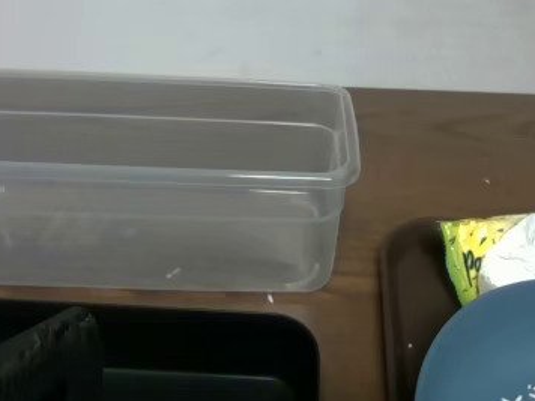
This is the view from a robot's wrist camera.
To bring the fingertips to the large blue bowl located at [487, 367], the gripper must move 86 mm to the right, 138 mm down and 113 mm forward.
